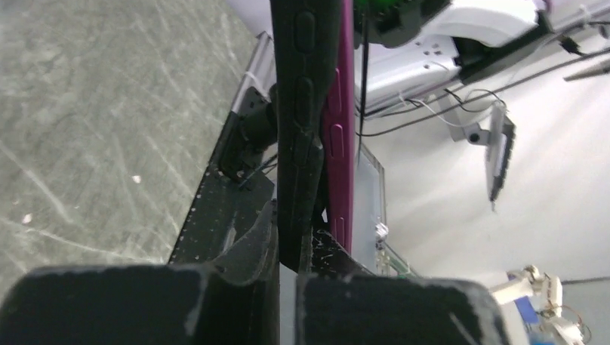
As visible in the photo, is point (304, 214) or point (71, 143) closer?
point (304, 214)

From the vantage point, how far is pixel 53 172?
30.3 cm

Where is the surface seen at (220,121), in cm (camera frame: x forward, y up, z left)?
(50.8, 7.8, 13.1)

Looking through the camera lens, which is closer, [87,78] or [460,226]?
[87,78]

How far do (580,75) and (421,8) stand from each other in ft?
2.121

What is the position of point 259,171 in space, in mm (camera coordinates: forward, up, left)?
(534, 1, 74)

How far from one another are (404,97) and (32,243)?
2.337 ft

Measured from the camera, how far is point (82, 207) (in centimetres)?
31.3

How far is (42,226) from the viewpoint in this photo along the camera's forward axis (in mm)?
283

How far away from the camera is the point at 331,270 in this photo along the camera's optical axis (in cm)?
7.7

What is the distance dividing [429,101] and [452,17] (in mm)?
506

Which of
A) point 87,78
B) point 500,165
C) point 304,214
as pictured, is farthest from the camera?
point 500,165

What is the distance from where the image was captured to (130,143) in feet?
1.230

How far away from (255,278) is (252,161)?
46.0 centimetres

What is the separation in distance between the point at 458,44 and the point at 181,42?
0.394 m

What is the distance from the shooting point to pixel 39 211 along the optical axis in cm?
28.5

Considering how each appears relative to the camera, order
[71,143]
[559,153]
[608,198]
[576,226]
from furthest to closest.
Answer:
[576,226] > [608,198] > [559,153] > [71,143]

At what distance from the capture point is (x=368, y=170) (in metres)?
0.956

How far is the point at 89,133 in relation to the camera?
34.0 centimetres

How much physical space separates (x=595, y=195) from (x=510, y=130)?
1.107 m

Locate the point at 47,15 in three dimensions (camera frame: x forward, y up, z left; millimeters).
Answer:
(344, 165, 271)

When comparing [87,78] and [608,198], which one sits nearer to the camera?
[87,78]

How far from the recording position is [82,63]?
1.176ft
